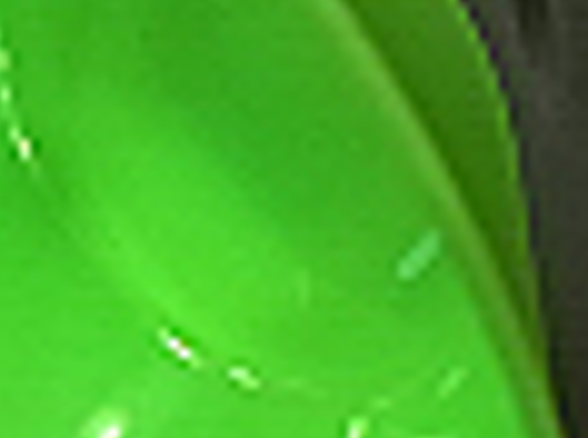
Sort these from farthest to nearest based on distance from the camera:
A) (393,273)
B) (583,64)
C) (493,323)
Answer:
(583,64), (393,273), (493,323)

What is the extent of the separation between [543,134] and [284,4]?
0.295 meters

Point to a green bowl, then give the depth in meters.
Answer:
[14, 194], 0.200 meters

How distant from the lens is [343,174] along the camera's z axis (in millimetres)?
166

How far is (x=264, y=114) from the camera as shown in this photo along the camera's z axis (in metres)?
0.170

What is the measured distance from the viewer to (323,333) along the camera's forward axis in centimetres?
18.0

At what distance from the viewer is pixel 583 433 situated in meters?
0.410

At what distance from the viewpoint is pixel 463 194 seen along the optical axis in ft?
0.313

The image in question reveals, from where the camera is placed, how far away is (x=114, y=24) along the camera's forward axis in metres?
0.178

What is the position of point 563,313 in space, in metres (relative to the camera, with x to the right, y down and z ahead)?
(0.126, 0.044, 0.416)

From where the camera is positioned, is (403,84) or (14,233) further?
(14,233)

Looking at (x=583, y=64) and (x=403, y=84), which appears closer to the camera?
(x=403, y=84)

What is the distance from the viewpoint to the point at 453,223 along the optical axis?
92 mm

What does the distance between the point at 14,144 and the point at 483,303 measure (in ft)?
0.443

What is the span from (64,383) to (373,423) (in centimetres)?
6.8

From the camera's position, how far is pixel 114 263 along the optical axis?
0.199 metres

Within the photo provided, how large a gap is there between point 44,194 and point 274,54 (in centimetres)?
6.7

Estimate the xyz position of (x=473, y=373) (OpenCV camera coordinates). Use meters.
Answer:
(0.032, 0.027, 0.159)
